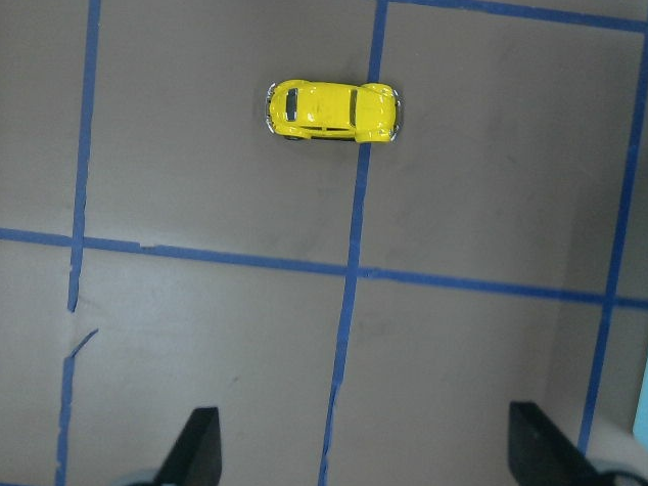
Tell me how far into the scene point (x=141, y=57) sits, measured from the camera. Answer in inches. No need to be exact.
16 inches

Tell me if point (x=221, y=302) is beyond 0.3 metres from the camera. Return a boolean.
true

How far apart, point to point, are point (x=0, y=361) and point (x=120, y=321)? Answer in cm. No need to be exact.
12 centimetres

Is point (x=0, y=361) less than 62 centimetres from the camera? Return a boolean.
true

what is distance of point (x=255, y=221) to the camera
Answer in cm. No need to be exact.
43 centimetres

